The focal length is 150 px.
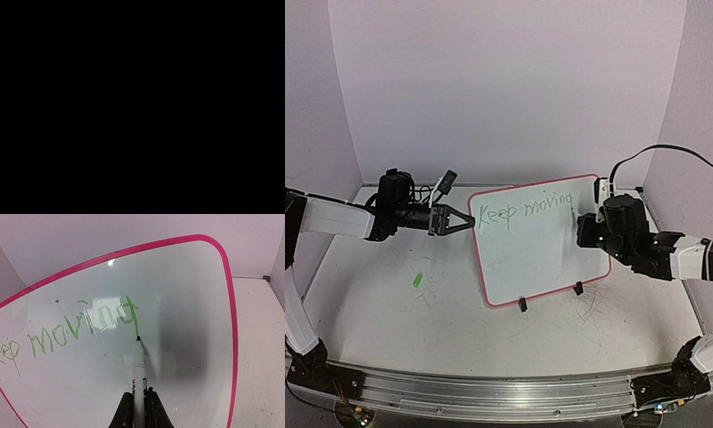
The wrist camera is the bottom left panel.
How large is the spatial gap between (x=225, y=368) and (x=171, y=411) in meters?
0.08

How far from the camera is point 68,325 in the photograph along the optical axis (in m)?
0.13

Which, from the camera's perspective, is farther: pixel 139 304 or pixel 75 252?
pixel 75 252

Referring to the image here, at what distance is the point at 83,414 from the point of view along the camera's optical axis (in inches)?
6.28

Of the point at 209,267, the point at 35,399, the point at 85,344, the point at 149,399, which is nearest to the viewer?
the point at 149,399

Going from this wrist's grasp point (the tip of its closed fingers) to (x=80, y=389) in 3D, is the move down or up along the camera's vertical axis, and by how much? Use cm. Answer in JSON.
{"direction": "down", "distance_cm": 2.4}

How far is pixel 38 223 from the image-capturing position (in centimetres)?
41.4

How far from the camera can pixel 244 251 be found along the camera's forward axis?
1.268 ft

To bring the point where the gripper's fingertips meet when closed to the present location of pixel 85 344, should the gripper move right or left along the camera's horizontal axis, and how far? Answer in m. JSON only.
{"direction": "left", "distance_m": 0.052}

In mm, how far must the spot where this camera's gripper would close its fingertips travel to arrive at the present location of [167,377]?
52

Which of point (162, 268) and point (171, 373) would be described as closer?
point (162, 268)

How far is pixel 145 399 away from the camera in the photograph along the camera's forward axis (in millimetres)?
82

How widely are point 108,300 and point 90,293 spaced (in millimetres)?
17

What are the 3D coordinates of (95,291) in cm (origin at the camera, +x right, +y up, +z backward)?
(-3.6, 2.5, -12.2)

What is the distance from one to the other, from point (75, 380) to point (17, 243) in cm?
72.6

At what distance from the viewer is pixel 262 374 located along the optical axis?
23.4 centimetres

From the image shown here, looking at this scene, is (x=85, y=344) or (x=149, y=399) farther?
(x=85, y=344)

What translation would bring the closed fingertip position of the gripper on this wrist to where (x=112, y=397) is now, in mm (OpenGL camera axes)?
(-31, -31, -55)

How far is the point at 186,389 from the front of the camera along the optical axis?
142mm

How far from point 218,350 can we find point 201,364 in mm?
20

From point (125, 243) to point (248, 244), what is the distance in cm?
41.3

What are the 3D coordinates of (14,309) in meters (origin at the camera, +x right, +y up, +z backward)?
(-0.137, 0.013, -0.129)

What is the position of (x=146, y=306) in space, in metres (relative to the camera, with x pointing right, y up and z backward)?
(0.006, 0.012, -0.123)

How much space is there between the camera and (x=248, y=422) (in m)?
0.19

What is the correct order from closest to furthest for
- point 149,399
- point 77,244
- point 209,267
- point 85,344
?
point 149,399, point 209,267, point 85,344, point 77,244

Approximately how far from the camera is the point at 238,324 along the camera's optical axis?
32.3 cm

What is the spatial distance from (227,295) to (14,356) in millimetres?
244
